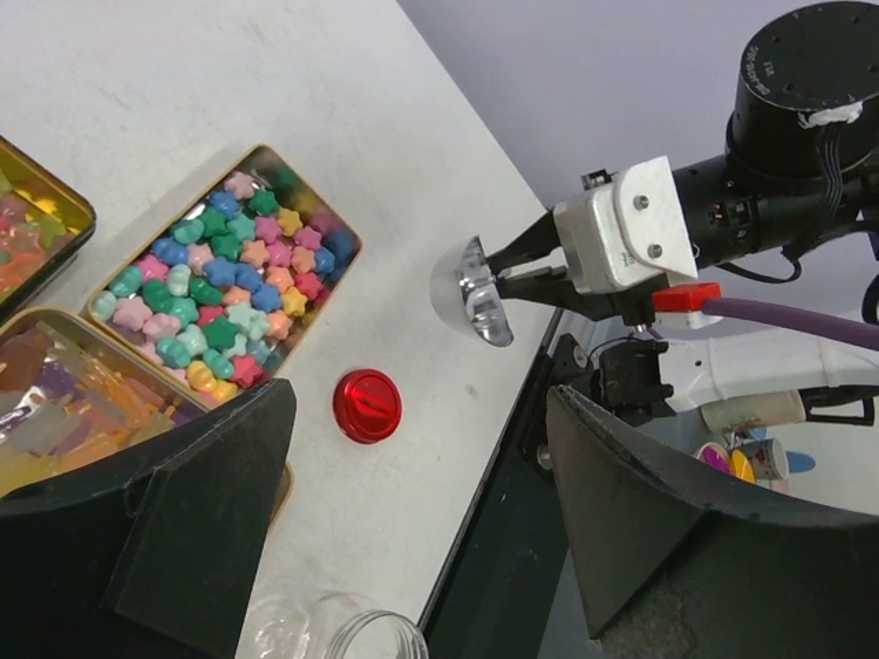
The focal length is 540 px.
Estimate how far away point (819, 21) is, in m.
0.21
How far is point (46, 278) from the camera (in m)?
0.29
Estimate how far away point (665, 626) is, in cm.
7.3
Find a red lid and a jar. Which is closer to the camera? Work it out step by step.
Red lid: pixel (367, 404), depth ~ 45.7 cm
Jar: pixel (291, 623), depth ~ 38.0 cm
Comparison: 38.0 < 45.7
Closer: jar
